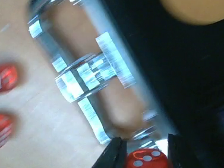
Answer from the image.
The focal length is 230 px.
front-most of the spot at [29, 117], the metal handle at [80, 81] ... The metal handle at [80, 81].
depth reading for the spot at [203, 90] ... 131 mm.
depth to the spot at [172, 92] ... 114 mm.
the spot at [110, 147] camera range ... 81 mm.
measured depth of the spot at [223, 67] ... 127 mm.
